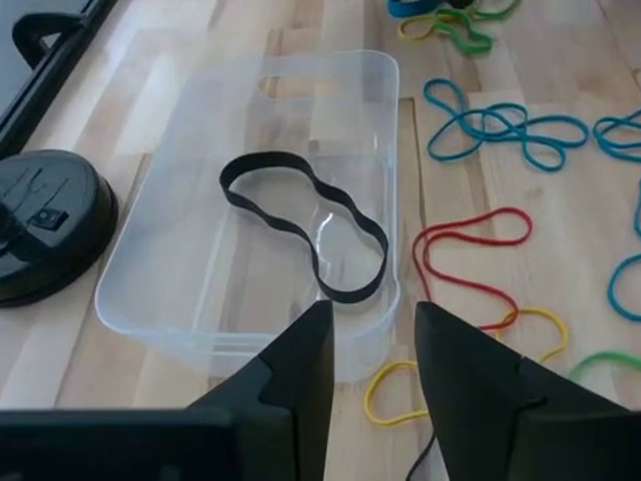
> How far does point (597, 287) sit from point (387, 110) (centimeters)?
20.7
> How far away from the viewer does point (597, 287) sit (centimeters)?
24.5
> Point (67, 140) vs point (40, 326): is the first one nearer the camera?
no
